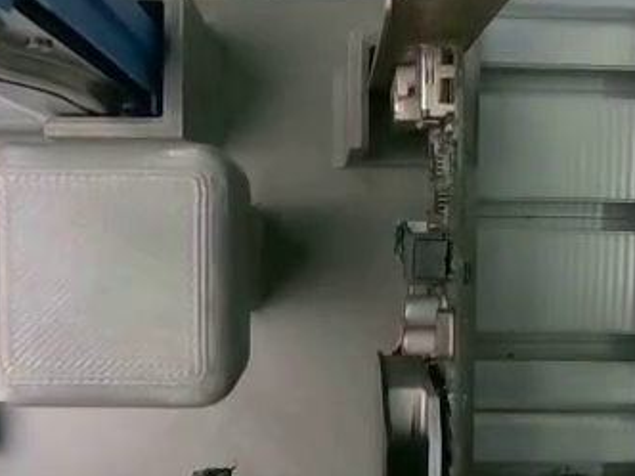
What's the depth to the spot at pixel (176, 253)? Approximately 3.1 inches
I want to know how far the spot at pixel (169, 25) is from the camera. Approximately 7.1 inches
So which is further, the spot at pixel (482, 469) or the spot at pixel (188, 54)? The spot at pixel (482, 469)
